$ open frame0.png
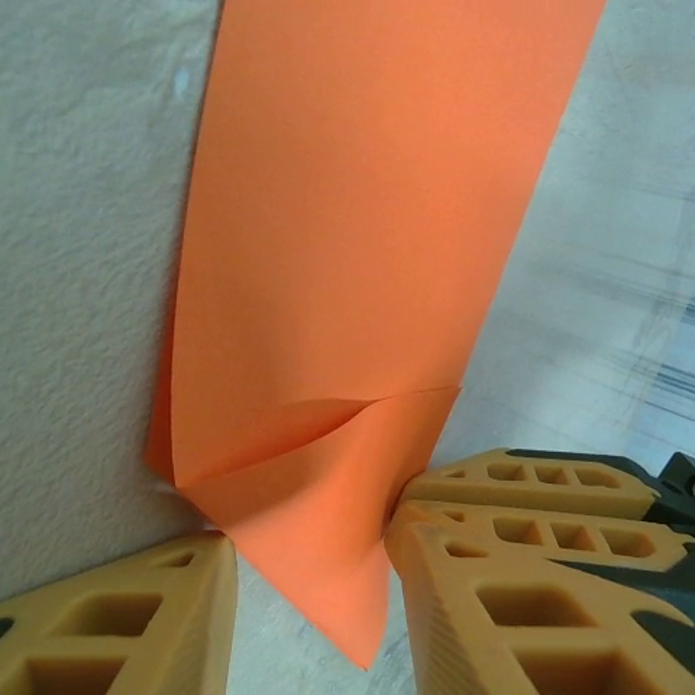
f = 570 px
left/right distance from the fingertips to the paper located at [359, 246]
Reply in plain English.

Probably 0.7cm to the right.

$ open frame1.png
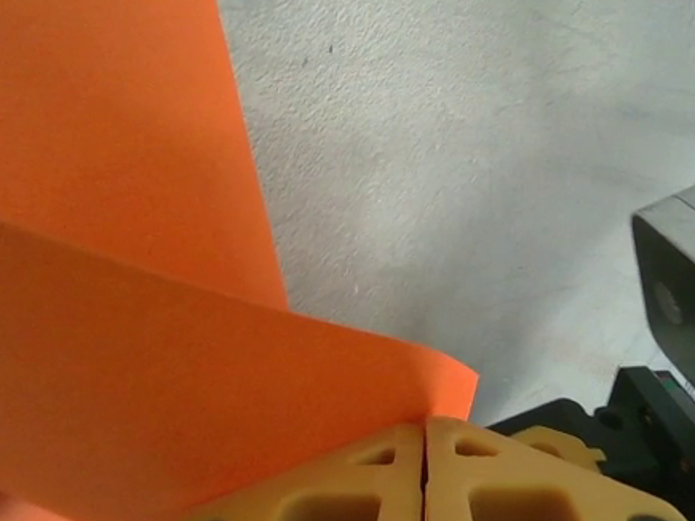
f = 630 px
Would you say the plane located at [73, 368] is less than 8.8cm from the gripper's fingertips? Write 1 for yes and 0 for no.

1

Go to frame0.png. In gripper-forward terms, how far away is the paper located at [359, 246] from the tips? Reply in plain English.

About 2.4cm, forward only.

